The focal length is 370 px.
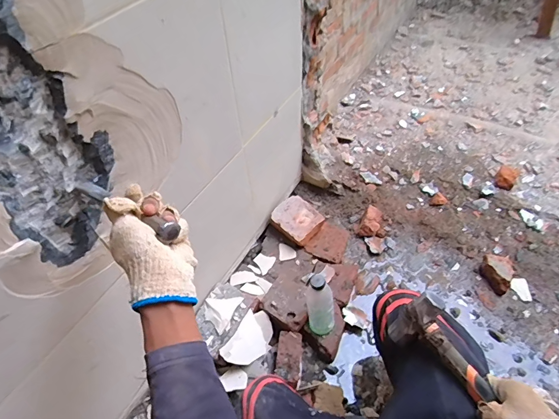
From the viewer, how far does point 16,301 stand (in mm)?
435

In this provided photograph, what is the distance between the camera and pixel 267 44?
0.708 metres

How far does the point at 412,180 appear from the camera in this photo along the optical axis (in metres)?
1.124

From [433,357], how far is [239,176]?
1.609 feet

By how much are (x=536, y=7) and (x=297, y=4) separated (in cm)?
155.1

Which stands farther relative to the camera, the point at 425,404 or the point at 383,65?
the point at 383,65

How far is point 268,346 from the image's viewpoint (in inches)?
32.24

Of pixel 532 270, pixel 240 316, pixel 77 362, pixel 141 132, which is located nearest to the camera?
pixel 141 132

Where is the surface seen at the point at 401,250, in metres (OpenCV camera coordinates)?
(0.334, 0.111, 1.012)

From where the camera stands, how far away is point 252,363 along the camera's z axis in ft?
2.568

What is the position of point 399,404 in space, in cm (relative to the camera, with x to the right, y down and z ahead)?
(18.9, 30.6, 57.8)

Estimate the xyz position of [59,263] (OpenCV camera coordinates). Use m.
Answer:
(-0.278, 0.068, 0.475)

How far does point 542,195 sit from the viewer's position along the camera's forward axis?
1055 millimetres

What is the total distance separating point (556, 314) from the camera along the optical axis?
86.3 cm

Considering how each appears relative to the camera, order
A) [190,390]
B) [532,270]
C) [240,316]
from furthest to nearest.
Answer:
1. [532,270]
2. [240,316]
3. [190,390]

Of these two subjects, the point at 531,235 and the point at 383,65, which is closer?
the point at 531,235

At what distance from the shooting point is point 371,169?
3.731 ft

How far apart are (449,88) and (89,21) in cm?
137.3

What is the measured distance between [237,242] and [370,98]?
33.39 inches

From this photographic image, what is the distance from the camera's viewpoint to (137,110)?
19.37 inches

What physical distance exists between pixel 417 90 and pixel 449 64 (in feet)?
0.849

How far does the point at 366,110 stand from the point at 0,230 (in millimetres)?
1198

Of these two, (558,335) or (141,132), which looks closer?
(141,132)
